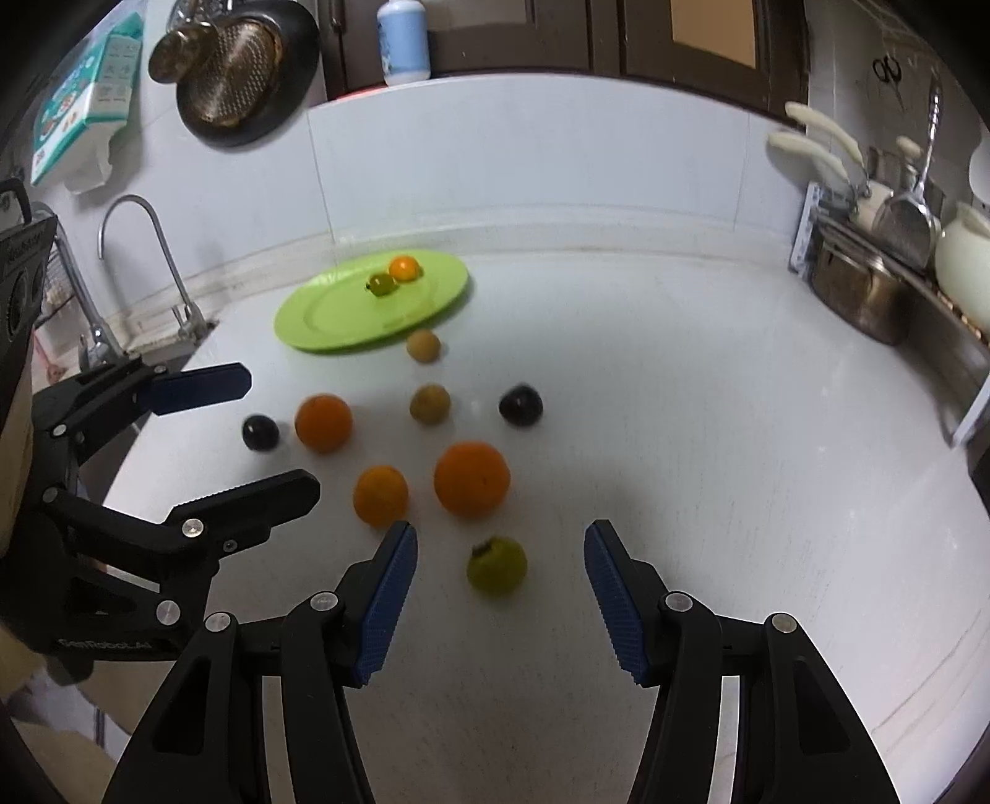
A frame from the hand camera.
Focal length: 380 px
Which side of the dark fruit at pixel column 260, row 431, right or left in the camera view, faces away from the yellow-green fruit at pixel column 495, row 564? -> Left.
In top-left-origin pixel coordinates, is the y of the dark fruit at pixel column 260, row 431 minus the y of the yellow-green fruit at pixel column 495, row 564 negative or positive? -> Negative.
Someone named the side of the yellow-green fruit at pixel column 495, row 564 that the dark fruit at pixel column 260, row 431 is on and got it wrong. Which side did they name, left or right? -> Right.
